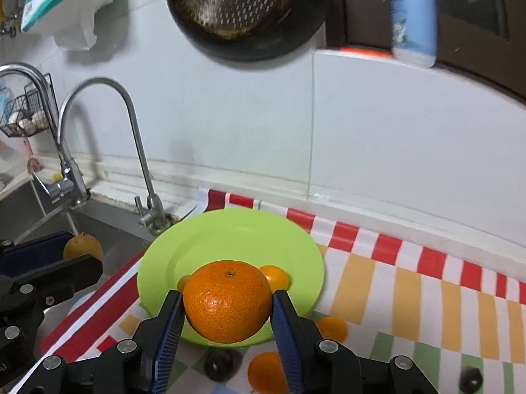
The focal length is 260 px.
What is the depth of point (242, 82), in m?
0.310
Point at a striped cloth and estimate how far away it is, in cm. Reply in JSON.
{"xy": [438, 309], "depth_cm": 22.3}
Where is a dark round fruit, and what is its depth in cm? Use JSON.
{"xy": [222, 362], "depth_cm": 20.0}
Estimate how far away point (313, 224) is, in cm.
35.1
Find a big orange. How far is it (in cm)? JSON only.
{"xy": [226, 295], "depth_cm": 10.4}
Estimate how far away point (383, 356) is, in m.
0.198
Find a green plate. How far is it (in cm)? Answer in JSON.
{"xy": [259, 238], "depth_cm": 34.5}
